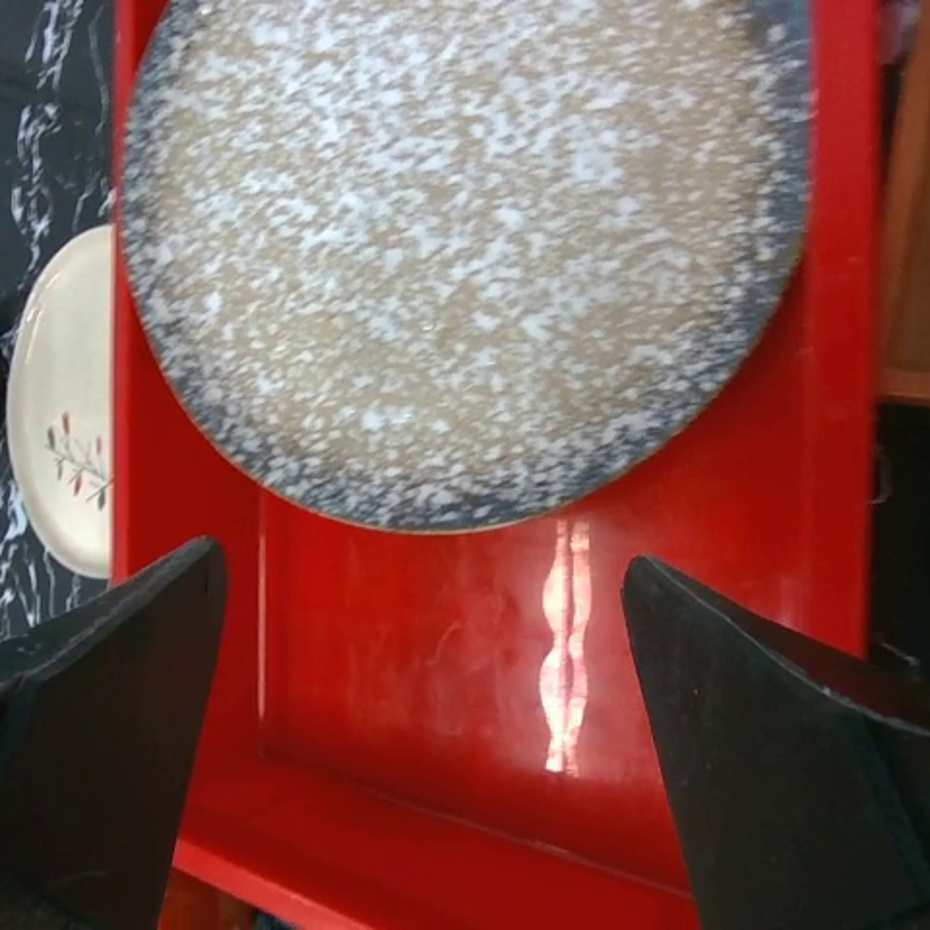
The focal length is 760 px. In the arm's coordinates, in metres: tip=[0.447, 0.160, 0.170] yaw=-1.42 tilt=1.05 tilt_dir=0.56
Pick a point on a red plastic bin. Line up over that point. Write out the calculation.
Red plastic bin: pixel (429, 754)
Going straight down, the gripper lands at: (660, 542)
Error right in the picture ~ -0.104 m
Error up in the picture ~ -0.093 m
Picture right, in the arm's axes = (cos(yaw), sin(yaw)) = (cos(-1.42), sin(-1.42)) = (0.150, -0.989)
Picture up, in the arm's axes = (-sin(yaw), cos(yaw)) = (0.989, 0.150)
Move = error right * picture right + error up * picture up = -0.104 * (0.150, -0.989) + (-0.093) * (0.989, 0.150) = (-0.108, 0.089) m
New position = tip + move = (0.447, 0.160) + (-0.108, 0.089) = (0.339, 0.249) m
Distance to move = sqrt((-0.108)**2 + 0.089**2) = 0.140 m
Lined up before the move (within 0.02 m)? 0.140 >= 0.02, so no
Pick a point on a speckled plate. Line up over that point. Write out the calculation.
Speckled plate: pixel (460, 247)
Going straight down, the gripper lands at: (660, 542)
Error right in the picture ~ -0.062 m
Error up in the picture ~ 0.113 m
Picture right, in the arm's axes = (cos(yaw), sin(yaw)) = (cos(-1.42), sin(-1.42)) = (0.150, -0.989)
Picture up, in the arm's axes = (-sin(yaw), cos(yaw)) = (0.989, 0.150)
Move = error right * picture right + error up * picture up = -0.062 * (0.150, -0.989) + 0.113 * (0.989, 0.150) = (0.102, 0.078) m
New position = tip + move = (0.447, 0.160) + (0.102, 0.078) = (0.549, 0.238) m
Distance to move = sqrt(0.102**2 + 0.078**2) = 0.128 m
Lined up before the move (within 0.02 m)? 0.128 >= 0.02, so no
